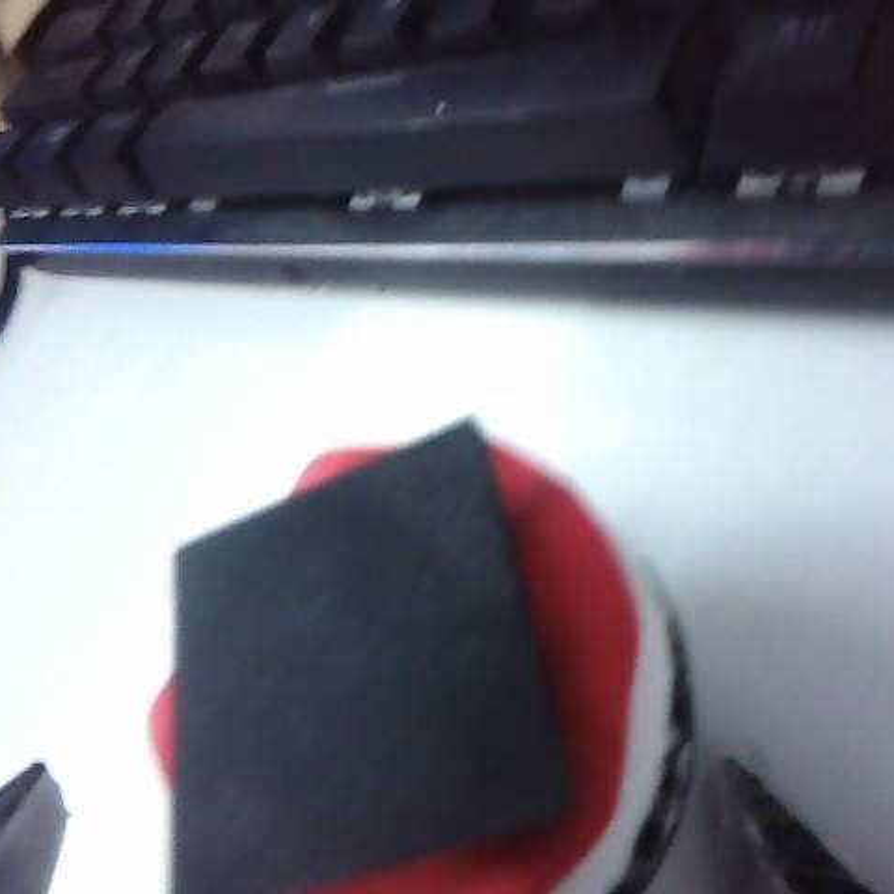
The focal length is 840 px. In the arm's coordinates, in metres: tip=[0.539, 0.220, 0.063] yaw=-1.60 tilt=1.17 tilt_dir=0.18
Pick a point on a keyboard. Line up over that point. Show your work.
Keyboard: pixel (475, 131)
Going straight down, the gripper lands at: (387, 773)
Gap right in the image ≈ 0.015 m
Gap up in the image ≈ 0.088 m
Image right, in the arm's axes = (cos(yaw), sin(yaw)) = (cos(-1.60), sin(-1.60)) = (-0.029, -1.000)
Image up, in the arm's axes = (-sin(yaw), cos(yaw)) = (1.000, -0.029)
Move = gap right × image right + gap up × image up = 0.015 × (-0.029, -1.000) + 0.088 × (1.000, -0.029) = (0.088, -0.018) m
Target = tip + move = (0.539, 0.220) + (0.088, -0.018) = (0.627, 0.202) m
Distance to move = √(0.088² + (-0.018)²) = 0.090 m
Lined up to begin with (within 0.02 m)? 0.090 ≥ 0.02, so no
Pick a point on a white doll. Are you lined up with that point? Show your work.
White doll: pixel (602, 643)
Going straight down, the gripper lands at: (387, 773)
Gap right in the image ≈ 0.032 m
Gap up in the image ≈ 0.004 m
Image right, in the arm's axes = (cos(yaw), sin(yaw)) = (cos(-1.60), sin(-1.60)) = (-0.029, -1.000)
Image up, in the arm's axes = (-sin(yaw), cos(yaw)) = (1.000, -0.029)
Move = gap right × image right + gap up × image up = 0.032 × (-0.029, -1.000) + 0.004 × (1.000, -0.029) = (0.003, -0.032) m
Target = tip + move = (0.539, 0.220) + (0.003, -0.032) = (0.542, 0.188) m
Distance to move = √(0.003² + (-0.032)²) = 0.032 m
Lined up (within 0.02 m)? 0.032 ≥ 0.02, so no
